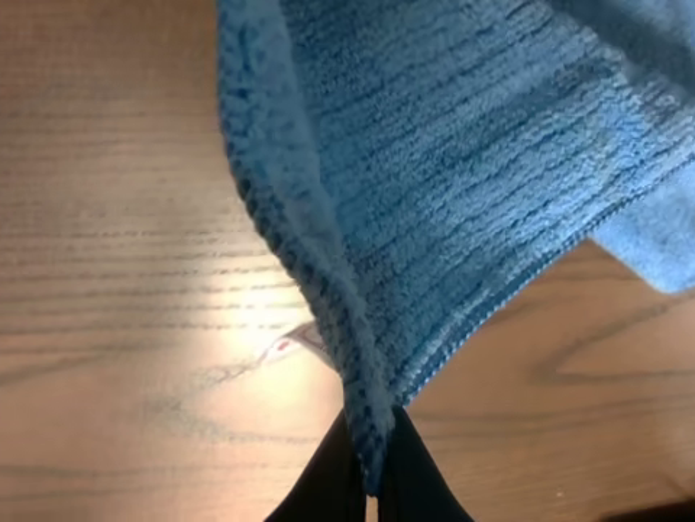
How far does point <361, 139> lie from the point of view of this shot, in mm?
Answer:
Approx. 170 millimeters.
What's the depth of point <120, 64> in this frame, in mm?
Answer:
Approx. 156 millimeters.
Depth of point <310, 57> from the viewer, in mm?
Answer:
Approx. 157 millimeters.
